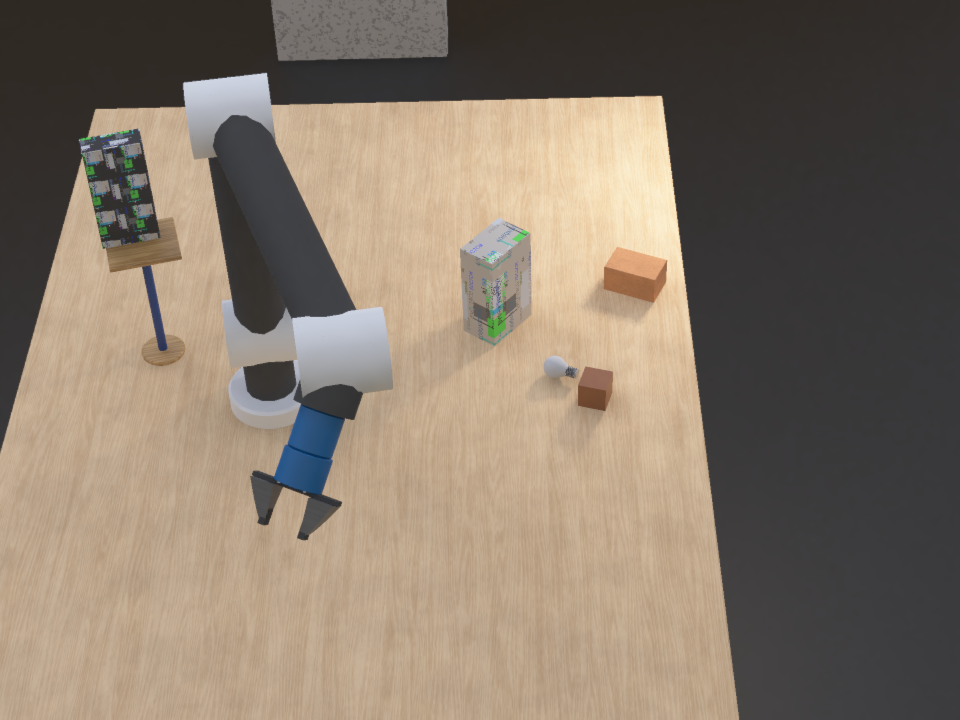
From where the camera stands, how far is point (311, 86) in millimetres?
4543

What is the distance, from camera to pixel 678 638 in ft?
7.83

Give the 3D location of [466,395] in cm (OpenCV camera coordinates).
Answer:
(-2.1, 5.4, 274.1)

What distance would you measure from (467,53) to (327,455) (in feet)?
8.71

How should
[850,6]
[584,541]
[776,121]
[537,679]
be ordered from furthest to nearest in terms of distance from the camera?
[850,6] → [776,121] → [584,541] → [537,679]

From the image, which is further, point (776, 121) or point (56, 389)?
point (776, 121)

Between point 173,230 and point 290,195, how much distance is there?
51.6 cm

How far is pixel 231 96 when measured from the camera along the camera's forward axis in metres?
2.30

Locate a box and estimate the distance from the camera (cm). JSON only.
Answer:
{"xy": [496, 281], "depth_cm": 273.8}

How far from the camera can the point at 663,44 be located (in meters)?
4.63

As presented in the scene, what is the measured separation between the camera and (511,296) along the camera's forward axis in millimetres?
2795

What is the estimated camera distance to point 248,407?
2685 mm

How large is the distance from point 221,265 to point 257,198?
30.31 inches

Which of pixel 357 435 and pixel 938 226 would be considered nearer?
pixel 357 435

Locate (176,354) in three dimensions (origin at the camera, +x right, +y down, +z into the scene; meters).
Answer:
(-0.474, -0.009, 2.817)

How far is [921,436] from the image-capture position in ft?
11.74

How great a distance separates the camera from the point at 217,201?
2428mm

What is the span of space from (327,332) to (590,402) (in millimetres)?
694
